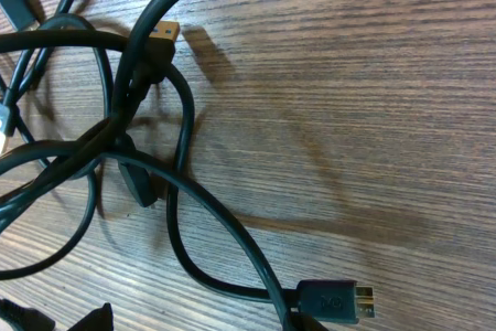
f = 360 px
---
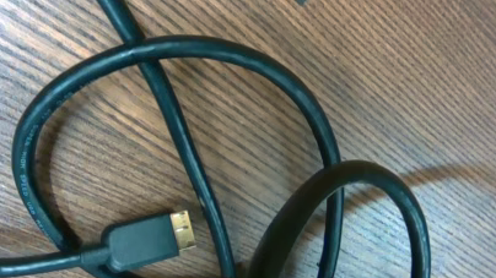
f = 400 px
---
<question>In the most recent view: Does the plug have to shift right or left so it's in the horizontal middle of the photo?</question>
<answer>right</answer>
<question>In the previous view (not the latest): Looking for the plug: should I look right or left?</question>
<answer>right</answer>
